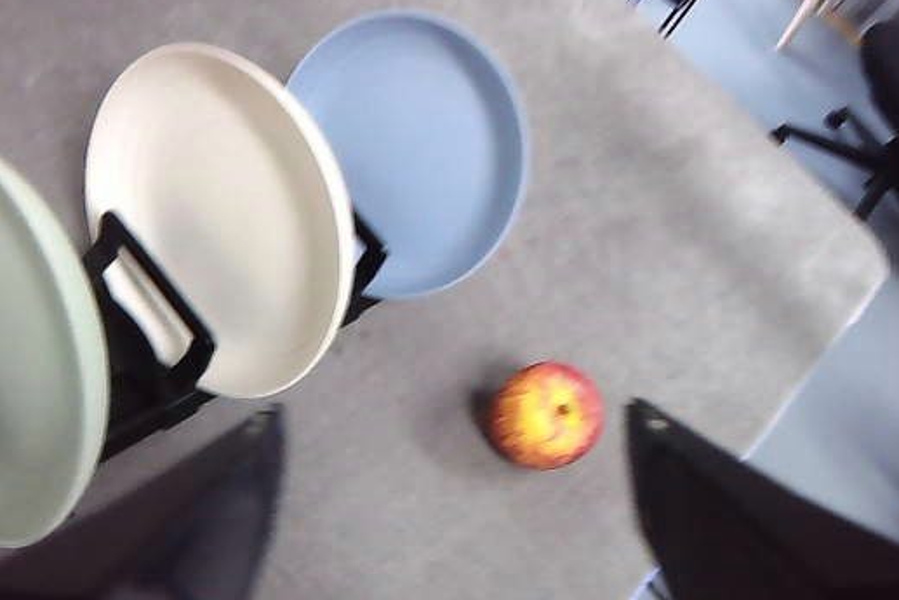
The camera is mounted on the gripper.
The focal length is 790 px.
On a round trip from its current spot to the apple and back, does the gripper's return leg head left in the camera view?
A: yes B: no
A
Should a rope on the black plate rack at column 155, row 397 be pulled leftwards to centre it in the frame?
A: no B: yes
A
